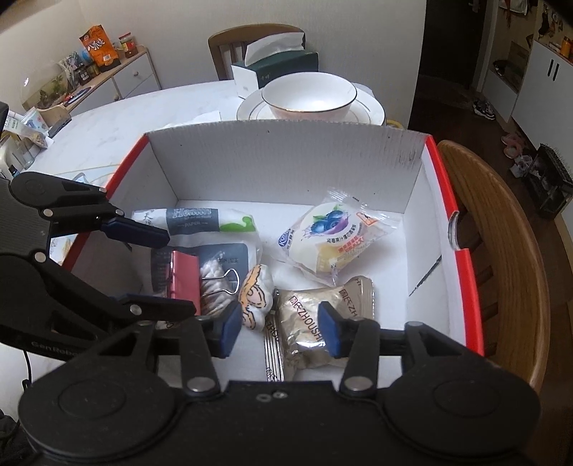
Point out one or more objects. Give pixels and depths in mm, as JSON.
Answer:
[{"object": "cartoon plush", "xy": [256, 296], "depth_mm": 190}]

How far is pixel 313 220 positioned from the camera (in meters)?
0.233

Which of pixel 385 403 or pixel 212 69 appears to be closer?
pixel 385 403

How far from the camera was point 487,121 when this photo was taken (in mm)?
1642

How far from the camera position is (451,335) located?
0.411 feet

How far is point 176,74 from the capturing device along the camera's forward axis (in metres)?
1.100

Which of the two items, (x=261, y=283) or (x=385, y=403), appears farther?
(x=261, y=283)

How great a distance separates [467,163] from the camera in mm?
300

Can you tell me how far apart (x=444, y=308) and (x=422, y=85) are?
2658mm

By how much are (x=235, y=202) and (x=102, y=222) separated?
16.8 centimetres

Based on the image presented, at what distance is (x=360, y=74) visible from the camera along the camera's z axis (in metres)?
0.991

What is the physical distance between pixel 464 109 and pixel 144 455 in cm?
270.4

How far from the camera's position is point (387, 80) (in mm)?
981

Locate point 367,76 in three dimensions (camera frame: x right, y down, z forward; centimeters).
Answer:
(39.3, -76.2, 99.2)

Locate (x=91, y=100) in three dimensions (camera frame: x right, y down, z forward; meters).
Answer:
(-0.747, -0.572, 0.740)

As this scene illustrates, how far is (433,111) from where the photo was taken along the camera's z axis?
170.7cm

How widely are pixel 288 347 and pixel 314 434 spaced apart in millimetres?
148

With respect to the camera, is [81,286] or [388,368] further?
[388,368]
